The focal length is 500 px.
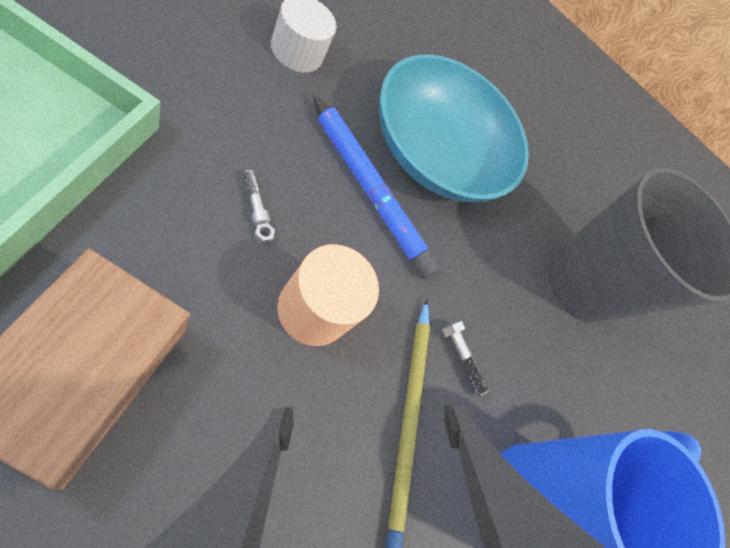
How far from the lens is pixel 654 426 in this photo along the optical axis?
0.340 meters

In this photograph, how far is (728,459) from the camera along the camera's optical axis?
356mm

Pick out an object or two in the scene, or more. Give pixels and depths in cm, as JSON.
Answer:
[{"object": "mug", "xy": [641, 488], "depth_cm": 25.3}, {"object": "block", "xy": [79, 365], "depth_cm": 19.0}, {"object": "nut", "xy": [267, 230], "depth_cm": 27.7}, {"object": "marker", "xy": [375, 188], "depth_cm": 30.6}, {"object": "bolt", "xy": [464, 355], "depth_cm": 28.9}, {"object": "pen", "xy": [408, 434], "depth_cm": 26.0}]

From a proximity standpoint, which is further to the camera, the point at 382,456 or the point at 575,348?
the point at 575,348

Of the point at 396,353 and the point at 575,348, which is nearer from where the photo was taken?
the point at 396,353

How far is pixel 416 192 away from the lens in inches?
13.16

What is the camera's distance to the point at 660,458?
237 millimetres

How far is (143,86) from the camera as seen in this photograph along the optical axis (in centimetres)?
28.3

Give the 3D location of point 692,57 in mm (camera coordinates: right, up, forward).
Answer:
(356, 235, 539)

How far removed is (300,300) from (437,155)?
0.172 meters

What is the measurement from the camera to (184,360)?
0.237m

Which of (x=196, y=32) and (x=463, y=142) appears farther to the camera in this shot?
(x=463, y=142)

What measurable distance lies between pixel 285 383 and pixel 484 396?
0.121 metres

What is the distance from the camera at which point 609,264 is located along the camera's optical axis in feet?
0.979

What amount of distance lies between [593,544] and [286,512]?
160 mm

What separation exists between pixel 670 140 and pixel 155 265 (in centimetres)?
48.8

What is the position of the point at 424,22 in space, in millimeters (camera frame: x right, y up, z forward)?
(49, 206, 406)

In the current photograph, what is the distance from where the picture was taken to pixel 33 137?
0.804 feet
